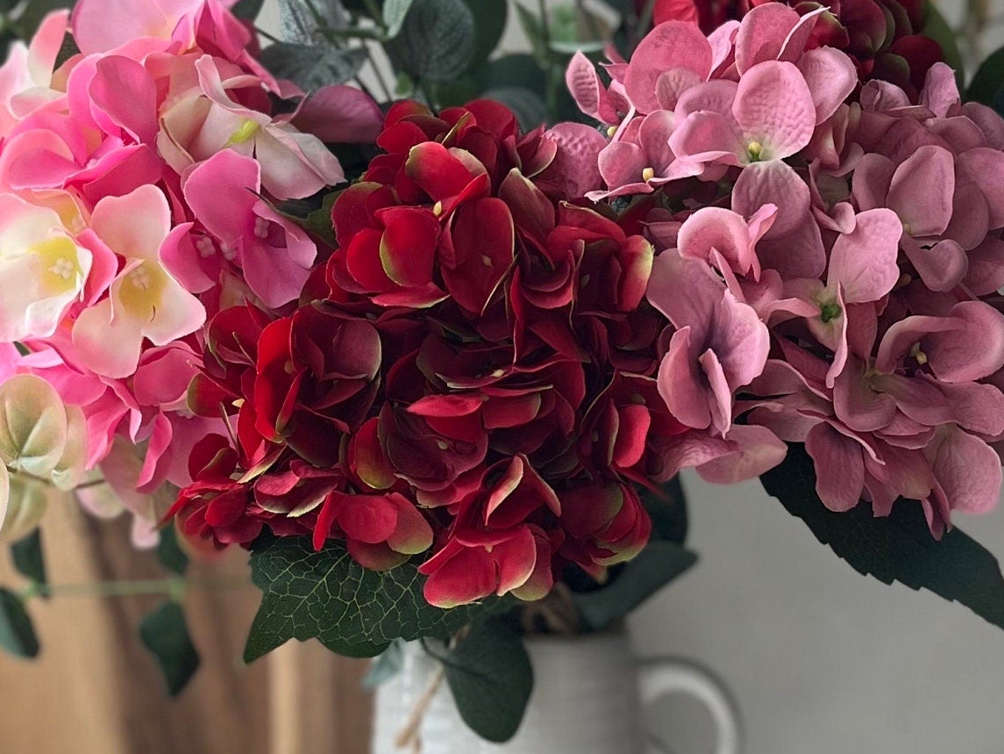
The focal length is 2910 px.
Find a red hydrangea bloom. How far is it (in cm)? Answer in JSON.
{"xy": [446, 374], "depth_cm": 88.4}
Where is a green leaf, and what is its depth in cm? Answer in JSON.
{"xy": [899, 548], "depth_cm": 94.2}
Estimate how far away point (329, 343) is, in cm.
88.4
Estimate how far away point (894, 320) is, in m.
0.91
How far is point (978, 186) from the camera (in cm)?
91.5
